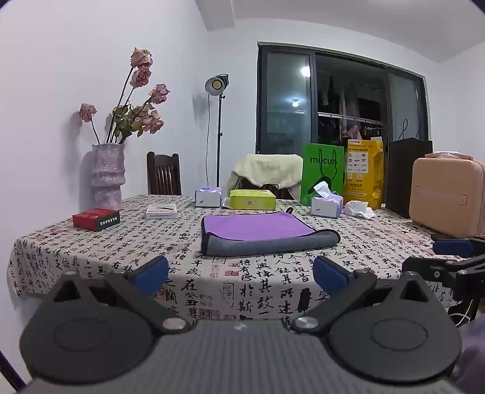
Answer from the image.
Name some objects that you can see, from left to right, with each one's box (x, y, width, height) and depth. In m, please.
- red box: [72, 209, 48, 22]; 0.485 m
- marbled flower vase: [92, 143, 34, 67]; 0.663 m
- white small box: [146, 203, 31, 16]; 0.661 m
- dark wooden chair: [147, 152, 34, 43]; 1.392 m
- white small box: [195, 187, 27, 21]; 0.838 m
- purple gray towel: [202, 212, 138, 45]; 0.517 m
- black floor lamp: [205, 74, 24, 113]; 1.889 m
- yellow green box: [229, 189, 47, 21]; 0.827 m
- dark wooden chair: [241, 178, 53, 22]; 1.803 m
- green paper bag: [300, 144, 44, 62]; 0.912 m
- white small box: [310, 194, 33, 24]; 0.721 m
- crumpled white tissue: [313, 181, 18, 17]; 0.767 m
- yellow bag: [343, 139, 41, 70]; 0.878 m
- crumpled white tissue: [343, 200, 33, 19]; 0.749 m

